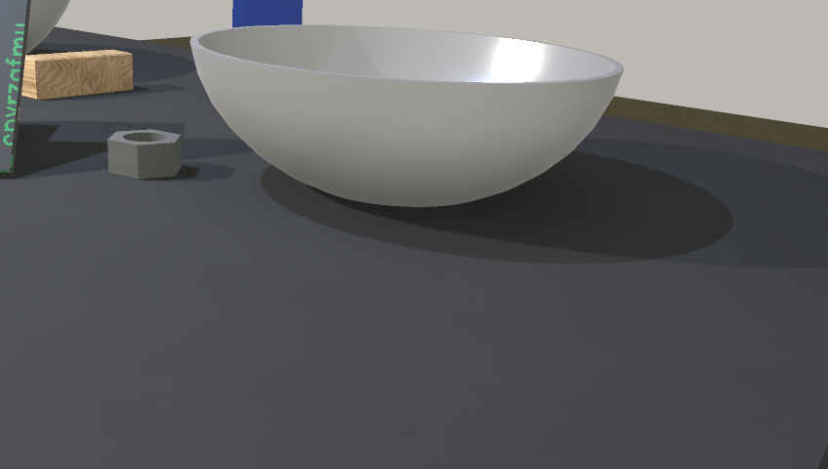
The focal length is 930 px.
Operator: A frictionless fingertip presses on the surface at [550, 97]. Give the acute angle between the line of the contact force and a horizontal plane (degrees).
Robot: 13 degrees.
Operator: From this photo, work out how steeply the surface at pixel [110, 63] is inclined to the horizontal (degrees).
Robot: 90 degrees.
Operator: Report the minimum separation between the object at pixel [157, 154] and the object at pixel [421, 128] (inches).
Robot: 0.9 inches.
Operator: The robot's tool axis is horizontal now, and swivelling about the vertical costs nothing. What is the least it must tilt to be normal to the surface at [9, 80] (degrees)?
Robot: 42 degrees.
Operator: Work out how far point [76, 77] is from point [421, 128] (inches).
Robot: 11.4 inches.
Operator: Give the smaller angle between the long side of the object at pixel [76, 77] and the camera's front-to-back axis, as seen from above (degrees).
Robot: 36 degrees.
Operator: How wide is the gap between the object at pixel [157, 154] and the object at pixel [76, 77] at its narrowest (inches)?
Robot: 5.8 inches.
